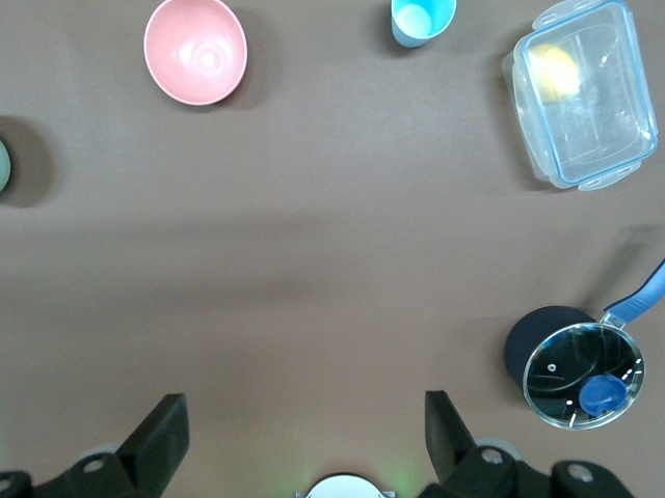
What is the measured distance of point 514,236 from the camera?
617 millimetres

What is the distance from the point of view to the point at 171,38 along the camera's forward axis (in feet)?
1.78

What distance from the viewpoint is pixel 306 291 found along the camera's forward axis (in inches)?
25.38

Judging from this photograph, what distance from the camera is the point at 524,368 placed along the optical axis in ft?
1.93

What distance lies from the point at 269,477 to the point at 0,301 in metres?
0.55

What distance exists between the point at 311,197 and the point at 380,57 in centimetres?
22.2

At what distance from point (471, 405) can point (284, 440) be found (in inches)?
13.03

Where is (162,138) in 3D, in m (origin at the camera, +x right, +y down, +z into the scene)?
(-0.257, -0.167, 0.595)

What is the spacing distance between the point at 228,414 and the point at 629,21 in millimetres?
820

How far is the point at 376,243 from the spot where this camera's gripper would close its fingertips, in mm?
473

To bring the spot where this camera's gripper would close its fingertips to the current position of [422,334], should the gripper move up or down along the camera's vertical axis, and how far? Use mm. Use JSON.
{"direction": "down", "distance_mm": 78}

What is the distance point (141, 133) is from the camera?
0.59 metres

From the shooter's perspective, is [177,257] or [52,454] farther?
[52,454]

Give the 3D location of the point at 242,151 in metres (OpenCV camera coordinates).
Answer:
(-0.138, -0.147, 0.598)

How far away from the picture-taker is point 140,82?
57.8 cm

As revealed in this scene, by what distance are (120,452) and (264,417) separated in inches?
24.79

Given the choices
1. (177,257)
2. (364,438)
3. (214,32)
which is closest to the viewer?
(214,32)

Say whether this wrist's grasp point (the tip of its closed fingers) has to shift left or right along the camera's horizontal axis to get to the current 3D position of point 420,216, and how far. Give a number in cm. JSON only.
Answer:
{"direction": "right", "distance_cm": 14.1}

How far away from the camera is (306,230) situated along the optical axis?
0.62 meters

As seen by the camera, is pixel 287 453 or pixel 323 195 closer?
pixel 323 195

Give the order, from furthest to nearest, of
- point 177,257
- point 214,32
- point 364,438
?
point 364,438, point 177,257, point 214,32

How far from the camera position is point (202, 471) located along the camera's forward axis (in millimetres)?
724

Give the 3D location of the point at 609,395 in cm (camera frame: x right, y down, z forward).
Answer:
(39.2, 20.8, 57.0)

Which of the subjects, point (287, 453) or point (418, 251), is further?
point (287, 453)

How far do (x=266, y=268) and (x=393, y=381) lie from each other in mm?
285

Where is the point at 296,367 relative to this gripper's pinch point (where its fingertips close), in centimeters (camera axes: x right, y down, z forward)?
(-5.4, 13.7, 51.1)

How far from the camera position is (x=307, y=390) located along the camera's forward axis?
0.68 m
